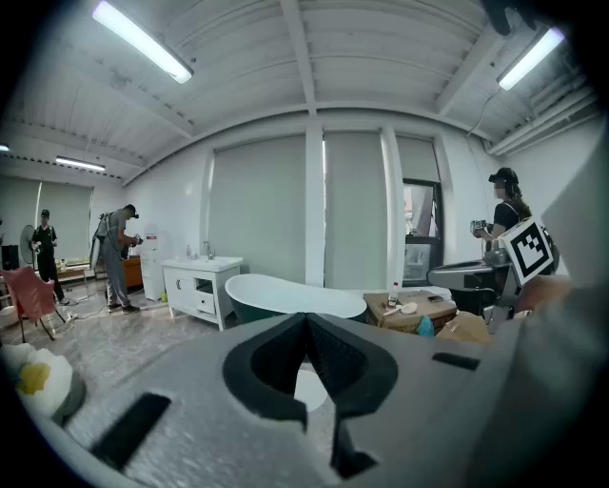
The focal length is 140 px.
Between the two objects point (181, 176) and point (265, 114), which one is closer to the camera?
point (265, 114)

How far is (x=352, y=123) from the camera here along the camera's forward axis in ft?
5.04

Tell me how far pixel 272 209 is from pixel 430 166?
2327 millimetres

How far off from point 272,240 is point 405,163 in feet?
6.88

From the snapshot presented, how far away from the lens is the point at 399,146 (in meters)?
1.56

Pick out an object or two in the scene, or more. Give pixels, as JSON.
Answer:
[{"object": "mat", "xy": [306, 388]}]

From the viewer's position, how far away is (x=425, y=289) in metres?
1.52

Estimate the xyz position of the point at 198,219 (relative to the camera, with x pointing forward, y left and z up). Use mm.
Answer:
(1884, 1623, 359)

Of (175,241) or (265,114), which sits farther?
(175,241)

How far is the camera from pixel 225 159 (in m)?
1.98

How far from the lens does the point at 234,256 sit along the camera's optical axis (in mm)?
1958

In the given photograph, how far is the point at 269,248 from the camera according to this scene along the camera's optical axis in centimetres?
187.3

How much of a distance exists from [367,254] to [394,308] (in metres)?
0.84

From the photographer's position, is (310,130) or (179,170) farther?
(179,170)

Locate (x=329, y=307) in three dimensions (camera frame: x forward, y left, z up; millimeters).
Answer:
(1454, -266, -690)

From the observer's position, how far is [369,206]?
1678mm

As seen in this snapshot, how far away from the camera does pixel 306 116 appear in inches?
62.01

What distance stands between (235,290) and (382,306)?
4.349 feet
